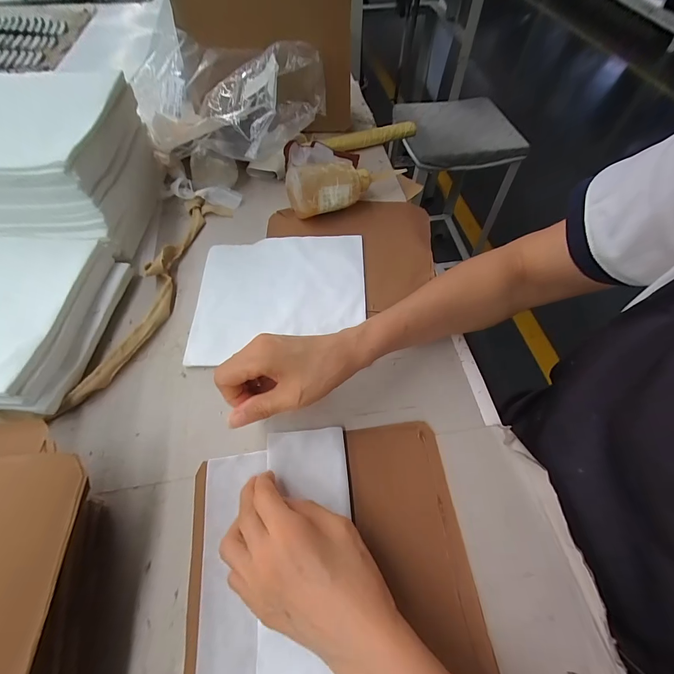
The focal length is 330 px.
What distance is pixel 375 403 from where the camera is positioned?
34.1cm

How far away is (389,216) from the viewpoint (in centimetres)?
48.7

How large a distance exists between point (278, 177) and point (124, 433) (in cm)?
41.8

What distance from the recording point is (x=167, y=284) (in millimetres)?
410

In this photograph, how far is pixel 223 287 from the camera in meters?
0.405

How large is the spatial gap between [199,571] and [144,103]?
69.8 centimetres

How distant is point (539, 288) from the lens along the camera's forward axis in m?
0.342

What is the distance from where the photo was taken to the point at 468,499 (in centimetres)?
29.0

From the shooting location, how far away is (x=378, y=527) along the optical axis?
0.275 metres

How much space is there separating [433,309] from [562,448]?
0.170 meters

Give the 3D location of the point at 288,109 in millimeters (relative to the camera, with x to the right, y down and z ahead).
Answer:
(-76, -359, 527)

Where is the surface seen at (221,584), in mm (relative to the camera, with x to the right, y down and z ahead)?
(-93, 200, 269)

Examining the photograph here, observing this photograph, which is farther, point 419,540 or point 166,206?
point 166,206

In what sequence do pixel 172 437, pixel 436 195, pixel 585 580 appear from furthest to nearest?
pixel 436 195, pixel 172 437, pixel 585 580

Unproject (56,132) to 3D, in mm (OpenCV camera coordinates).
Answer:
(-440, -322, 524)

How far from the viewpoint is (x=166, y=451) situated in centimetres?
31.9

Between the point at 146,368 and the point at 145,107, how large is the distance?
0.498 meters

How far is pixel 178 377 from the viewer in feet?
1.182

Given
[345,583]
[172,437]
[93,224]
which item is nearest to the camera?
[345,583]

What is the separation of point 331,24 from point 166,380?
63.4 centimetres

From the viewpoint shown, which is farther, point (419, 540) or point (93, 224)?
point (93, 224)

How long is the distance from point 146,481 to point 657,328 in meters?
0.424

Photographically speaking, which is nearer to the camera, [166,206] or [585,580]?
[585,580]
